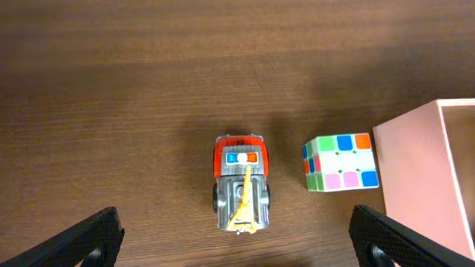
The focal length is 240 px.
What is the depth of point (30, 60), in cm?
33.1
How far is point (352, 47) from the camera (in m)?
0.341
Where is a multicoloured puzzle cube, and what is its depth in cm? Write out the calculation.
Pixel: (341, 161)
Endpoints: (304, 166), (374, 159)
Apparent size = sqrt((374 - 304)^2 + (166 - 159)^2) = 70 px
Real size: about 7.4 cm
Distance = focal length * real size / apparent size = 240 * 7.4 / 70 = 25.4 cm
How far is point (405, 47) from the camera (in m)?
0.342
